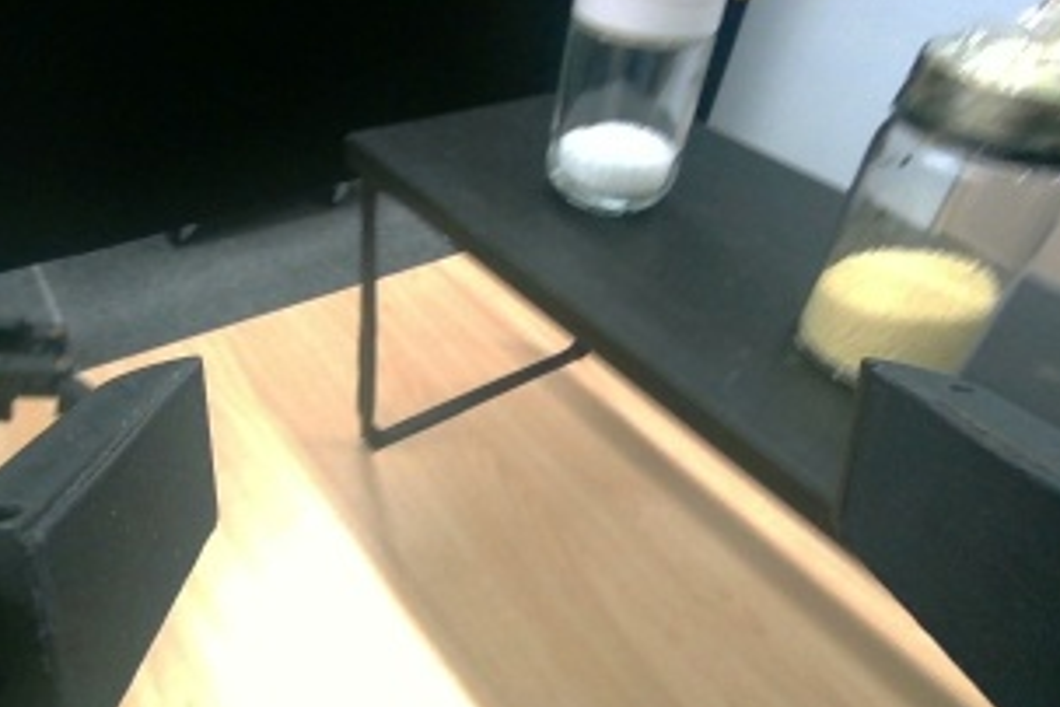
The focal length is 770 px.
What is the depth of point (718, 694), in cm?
46.2
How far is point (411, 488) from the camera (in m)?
0.567
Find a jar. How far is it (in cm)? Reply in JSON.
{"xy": [1016, 92], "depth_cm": 22.2}
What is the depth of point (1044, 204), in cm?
23.8
